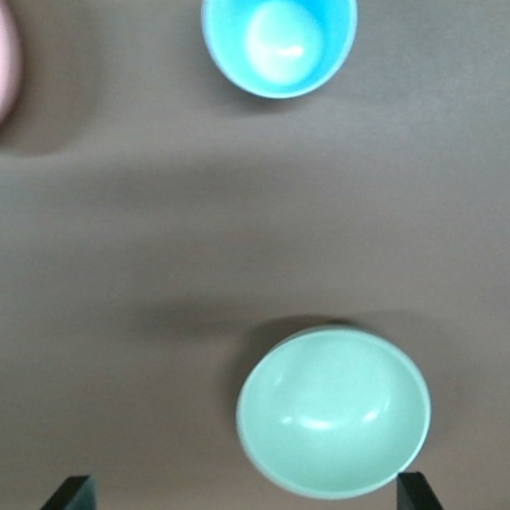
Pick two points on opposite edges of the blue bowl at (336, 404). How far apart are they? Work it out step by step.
True span ≈ 13.6 cm
Opposite edges: (268, 478), (398, 349)
Apparent span = √((398 − 268)² + (478 − 349)²) = 183 px
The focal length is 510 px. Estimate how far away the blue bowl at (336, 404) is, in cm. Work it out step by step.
Distance from the camera = focal length × true span / apparent span = 510 × 13.6 / 183 = 37.9 cm
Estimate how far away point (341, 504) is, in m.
0.45
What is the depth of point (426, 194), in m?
0.36
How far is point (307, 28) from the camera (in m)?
0.33
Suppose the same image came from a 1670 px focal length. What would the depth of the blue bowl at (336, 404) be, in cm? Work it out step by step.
Distance from the camera = focal length × true span / apparent span = 1670 × 13.6 / 183 = 124.1 cm
